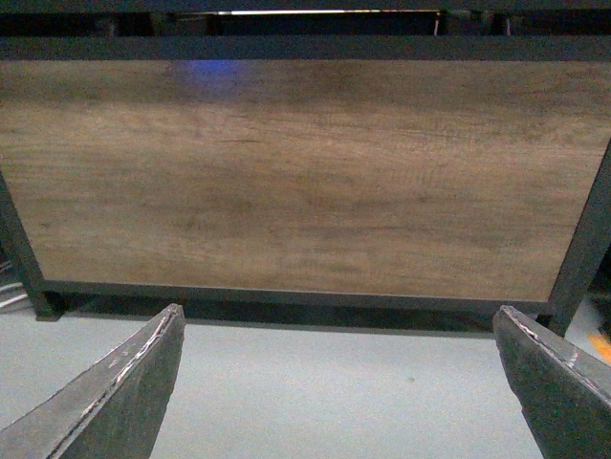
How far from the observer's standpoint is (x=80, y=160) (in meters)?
0.600

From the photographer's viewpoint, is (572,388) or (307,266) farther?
(307,266)

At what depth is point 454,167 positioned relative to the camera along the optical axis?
22.22 inches

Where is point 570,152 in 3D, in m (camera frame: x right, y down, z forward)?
(0.379, -0.110, 0.541)

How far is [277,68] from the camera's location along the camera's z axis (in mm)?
512

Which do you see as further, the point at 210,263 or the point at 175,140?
the point at 210,263

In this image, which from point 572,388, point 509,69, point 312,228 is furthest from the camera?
point 312,228

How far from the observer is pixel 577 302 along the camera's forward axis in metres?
0.674

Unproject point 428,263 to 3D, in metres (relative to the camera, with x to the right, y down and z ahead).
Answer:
(0.213, 0.059, 0.658)

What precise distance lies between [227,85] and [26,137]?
0.334 m

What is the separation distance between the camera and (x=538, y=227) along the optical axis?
60.5 cm

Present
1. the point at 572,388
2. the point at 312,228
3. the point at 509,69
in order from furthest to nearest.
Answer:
the point at 312,228, the point at 509,69, the point at 572,388

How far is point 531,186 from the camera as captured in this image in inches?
22.49

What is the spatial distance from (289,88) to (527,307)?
1.865ft

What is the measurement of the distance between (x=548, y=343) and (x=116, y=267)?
0.755 metres

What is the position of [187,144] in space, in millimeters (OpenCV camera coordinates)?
(-178, -128, 576)

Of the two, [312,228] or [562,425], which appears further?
[312,228]

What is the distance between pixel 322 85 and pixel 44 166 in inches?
18.29

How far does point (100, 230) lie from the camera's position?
0.671 m

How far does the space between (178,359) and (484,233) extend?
615mm

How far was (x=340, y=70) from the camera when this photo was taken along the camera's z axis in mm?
506

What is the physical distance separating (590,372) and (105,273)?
0.788m

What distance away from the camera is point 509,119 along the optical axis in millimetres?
523
